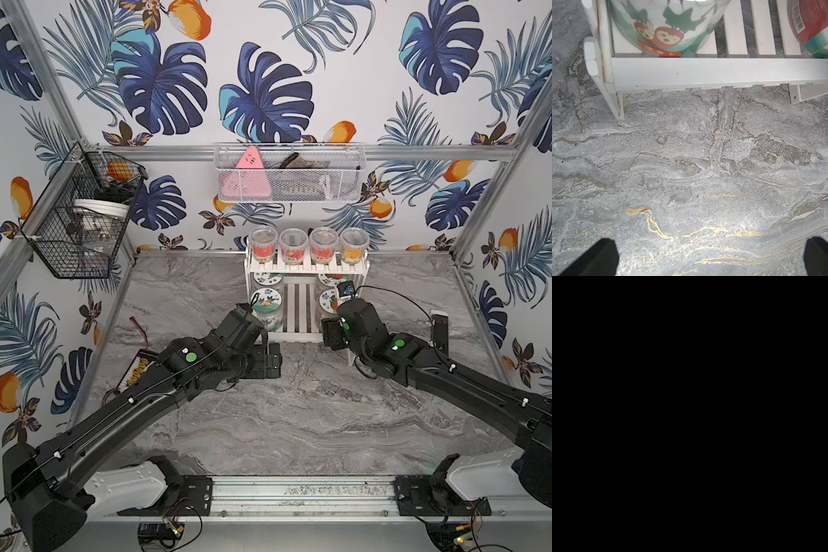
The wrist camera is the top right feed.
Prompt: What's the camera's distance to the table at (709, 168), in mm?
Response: about 303mm

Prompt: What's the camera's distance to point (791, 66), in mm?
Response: about 181mm

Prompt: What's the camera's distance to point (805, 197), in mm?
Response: about 337mm

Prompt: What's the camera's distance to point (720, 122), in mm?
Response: about 313mm

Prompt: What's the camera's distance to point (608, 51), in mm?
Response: about 144mm

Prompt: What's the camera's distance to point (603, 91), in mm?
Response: about 154mm

